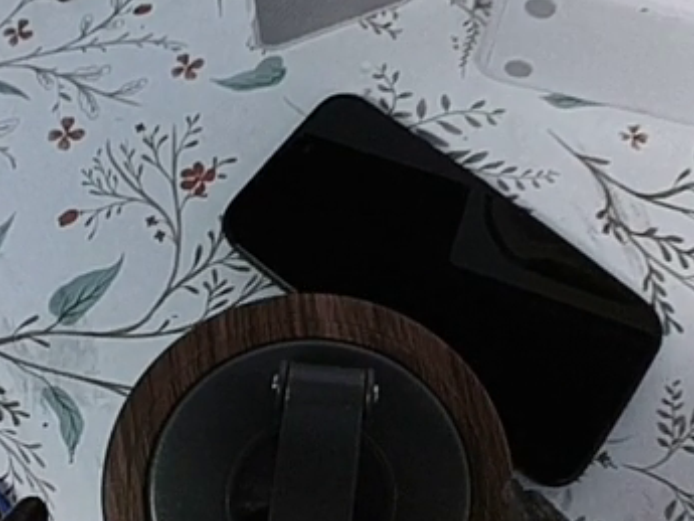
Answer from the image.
i need the depth for the spot at pixel (x=511, y=349) 0.216 metres
If you stretched a string from the spot at pixel (x=491, y=340) straight to the spot at pixel (x=511, y=349), how long would it be? 0.007 metres
Can you estimate how far the spot at pixel (x=467, y=455) is from the spot at pixel (x=620, y=306)? 0.100 metres
Camera distance of the spot at pixel (x=491, y=340)? 0.216 metres
Do you think the spot at pixel (x=71, y=475) or the spot at pixel (x=519, y=161) is closer to the camera? the spot at pixel (x=71, y=475)
Need to know how much deeper the spot at pixel (x=85, y=268) is than the spot at pixel (x=467, y=455). 0.081 metres
distance camera the spot at pixel (x=620, y=306) 0.220 metres
What's the length of the vector from the spot at pixel (x=85, y=268) to the spot at pixel (x=519, y=161)? 0.161 metres
